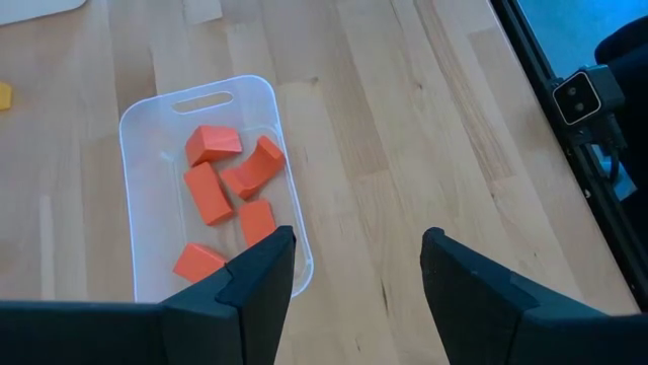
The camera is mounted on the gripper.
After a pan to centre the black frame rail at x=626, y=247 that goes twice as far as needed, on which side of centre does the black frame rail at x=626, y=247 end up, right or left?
left
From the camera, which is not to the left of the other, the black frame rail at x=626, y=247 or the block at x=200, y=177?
the black frame rail
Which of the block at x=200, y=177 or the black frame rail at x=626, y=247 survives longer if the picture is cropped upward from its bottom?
the block
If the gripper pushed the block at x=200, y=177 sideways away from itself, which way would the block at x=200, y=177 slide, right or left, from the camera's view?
left
